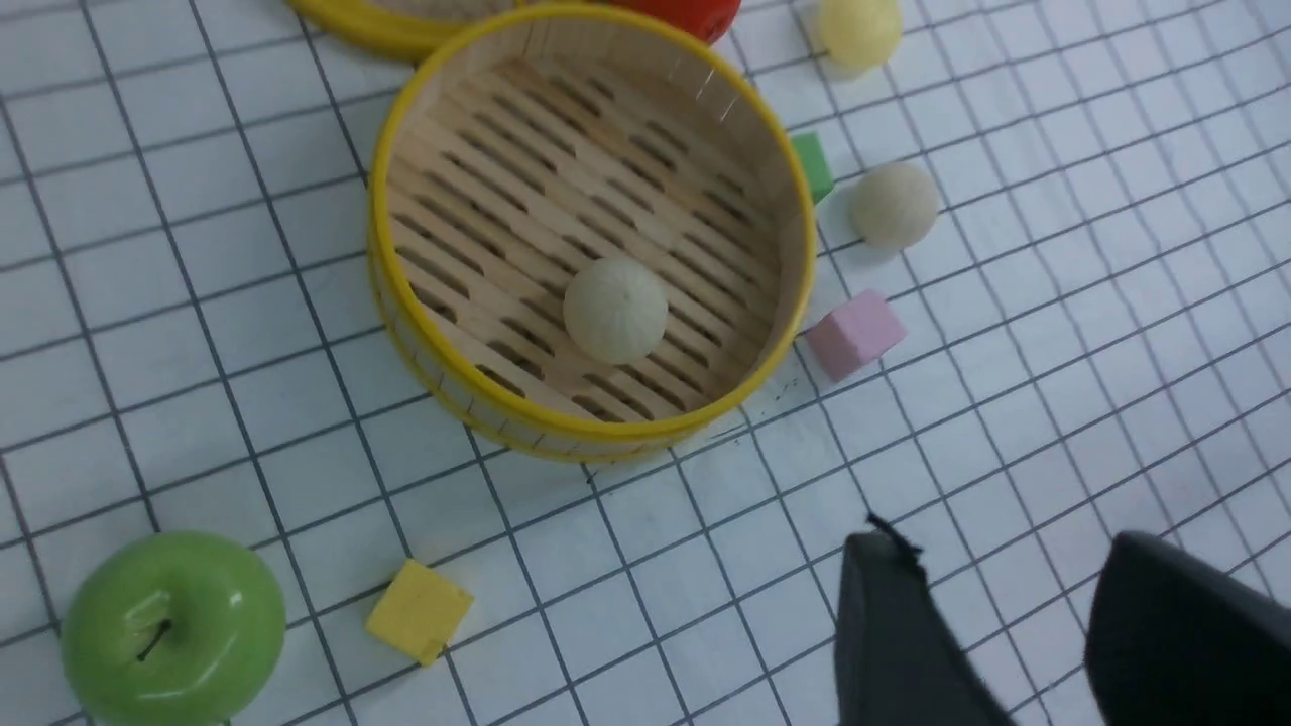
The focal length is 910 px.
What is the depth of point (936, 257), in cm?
58.6
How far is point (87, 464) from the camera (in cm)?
41.0
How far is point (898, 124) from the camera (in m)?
0.609
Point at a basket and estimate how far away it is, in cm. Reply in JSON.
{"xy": [444, 384], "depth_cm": 43.3}
